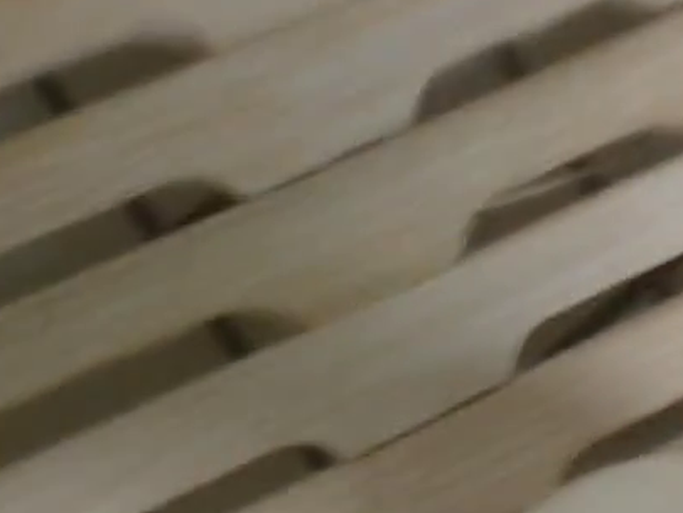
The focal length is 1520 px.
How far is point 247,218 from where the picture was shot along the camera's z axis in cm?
15.2

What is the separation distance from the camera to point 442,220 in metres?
0.158

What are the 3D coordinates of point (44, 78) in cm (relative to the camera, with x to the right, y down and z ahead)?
(-3.0, -1.8, 15.3)

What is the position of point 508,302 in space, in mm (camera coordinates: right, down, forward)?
(17, 5, 160)

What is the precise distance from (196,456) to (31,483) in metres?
0.016

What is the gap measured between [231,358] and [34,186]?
2.7 cm

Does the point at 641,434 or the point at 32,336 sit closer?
the point at 32,336

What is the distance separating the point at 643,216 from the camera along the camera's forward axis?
0.543 ft

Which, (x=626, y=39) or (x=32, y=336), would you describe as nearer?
(x=32, y=336)

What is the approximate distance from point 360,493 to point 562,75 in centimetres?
4.9

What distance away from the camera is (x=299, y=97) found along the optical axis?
0.154 metres

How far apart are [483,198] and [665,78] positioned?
0.082ft

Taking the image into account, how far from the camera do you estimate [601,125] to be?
0.165 metres

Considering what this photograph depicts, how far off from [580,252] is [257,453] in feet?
0.134

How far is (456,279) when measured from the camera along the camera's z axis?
0.517 ft

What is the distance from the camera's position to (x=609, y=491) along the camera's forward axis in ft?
0.468

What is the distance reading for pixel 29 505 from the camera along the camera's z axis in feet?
0.474

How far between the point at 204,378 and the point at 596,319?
0.045 metres

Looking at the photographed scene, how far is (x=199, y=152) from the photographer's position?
5.94 inches

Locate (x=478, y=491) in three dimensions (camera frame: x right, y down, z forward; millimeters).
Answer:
(14, 24, 158)
